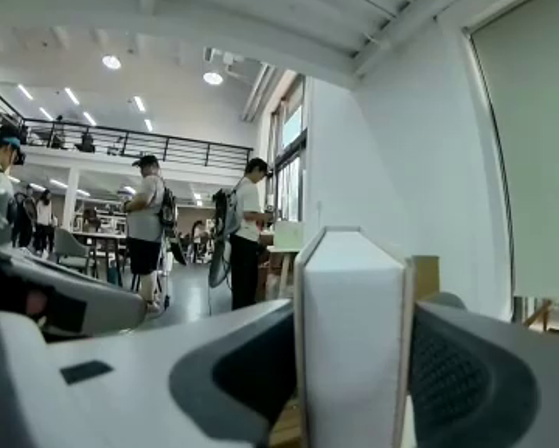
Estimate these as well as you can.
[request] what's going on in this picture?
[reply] a gripper is holding a white, book-like object in a bright two-level indoor space, with several people standing in the background, some wearing backpacks.
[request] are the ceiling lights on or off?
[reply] they're on
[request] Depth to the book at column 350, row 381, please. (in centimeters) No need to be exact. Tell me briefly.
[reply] Its depth is about 8 cm.
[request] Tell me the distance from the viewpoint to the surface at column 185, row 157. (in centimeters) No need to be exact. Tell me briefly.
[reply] Close to 667 cm.
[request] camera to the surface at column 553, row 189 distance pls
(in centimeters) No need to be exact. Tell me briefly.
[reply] Approximately 65 cm.
